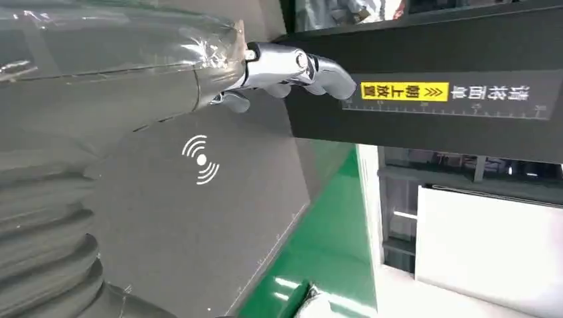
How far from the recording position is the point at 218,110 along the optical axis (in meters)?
0.322

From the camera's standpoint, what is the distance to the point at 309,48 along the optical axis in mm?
351
